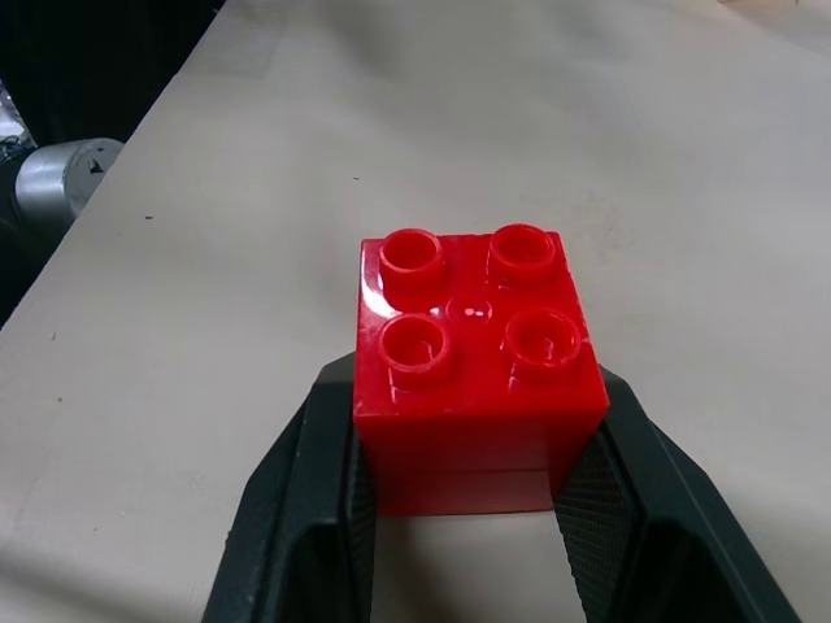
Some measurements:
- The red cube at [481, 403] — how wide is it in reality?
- 3.2 centimeters
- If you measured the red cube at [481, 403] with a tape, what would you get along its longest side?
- 4.4 centimeters
